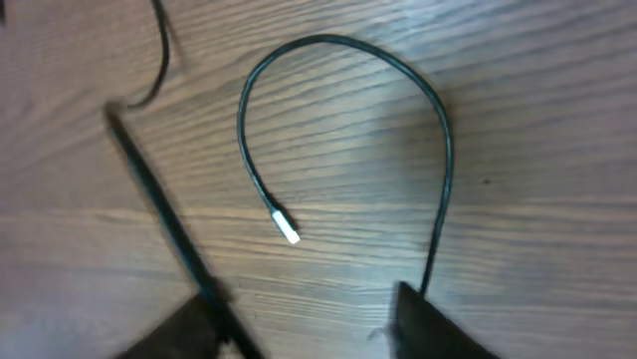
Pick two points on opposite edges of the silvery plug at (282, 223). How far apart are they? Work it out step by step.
Actual size ≈ 3.2 cm
Opposite edges: (273, 211), (296, 241)
Apparent size = sqrt((296 - 273)^2 + (241 - 211)^2) = 38 px
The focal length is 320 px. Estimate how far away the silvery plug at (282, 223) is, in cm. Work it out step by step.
Distance = focal length * actual size / apparent size = 320 * 3.2 / 38 = 26.9 cm
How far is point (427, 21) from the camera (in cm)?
19.0
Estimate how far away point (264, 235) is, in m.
0.28
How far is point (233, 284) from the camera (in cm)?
31.0
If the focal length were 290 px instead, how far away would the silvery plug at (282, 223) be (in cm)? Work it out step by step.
Distance = focal length * actual size / apparent size = 290 * 3.2 / 38 = 24.4 cm
